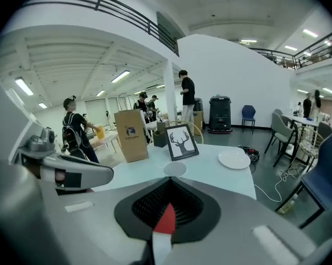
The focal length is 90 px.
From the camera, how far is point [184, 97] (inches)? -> about 72.2 in
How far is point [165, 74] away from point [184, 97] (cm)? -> about 126.1 cm
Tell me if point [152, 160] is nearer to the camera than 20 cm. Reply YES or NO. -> NO
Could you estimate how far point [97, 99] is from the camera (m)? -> about 4.363 m
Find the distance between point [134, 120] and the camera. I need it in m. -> about 0.406 m
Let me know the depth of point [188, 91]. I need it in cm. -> about 173.6 cm
